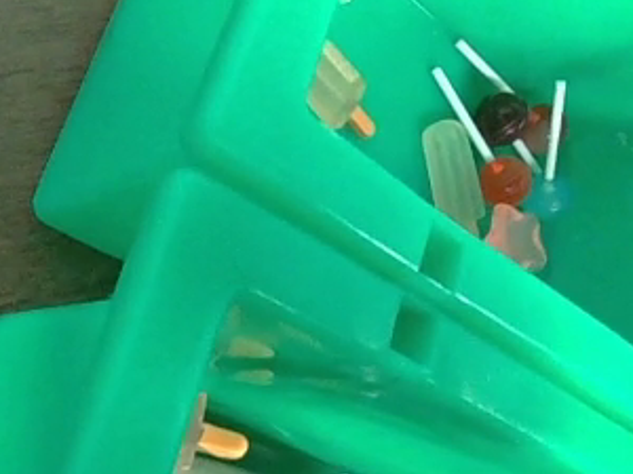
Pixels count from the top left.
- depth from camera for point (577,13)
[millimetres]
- 215mm
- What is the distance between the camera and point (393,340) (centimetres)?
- 10.8cm
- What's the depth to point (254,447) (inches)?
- 6.1in
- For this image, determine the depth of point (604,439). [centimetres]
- 13.0cm
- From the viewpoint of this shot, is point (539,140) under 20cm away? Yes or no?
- no
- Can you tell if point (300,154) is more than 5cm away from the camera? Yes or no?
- yes
